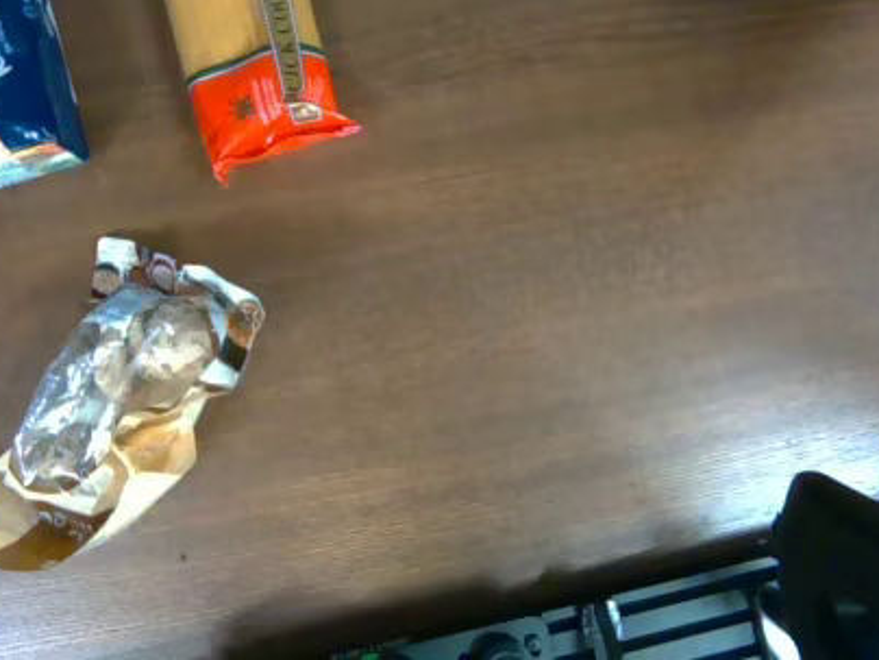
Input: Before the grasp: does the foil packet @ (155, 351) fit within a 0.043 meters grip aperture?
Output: no
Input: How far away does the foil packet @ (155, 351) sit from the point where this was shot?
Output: roughly 36.2 centimeters
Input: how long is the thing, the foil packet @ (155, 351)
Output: roughly 18.0 centimeters
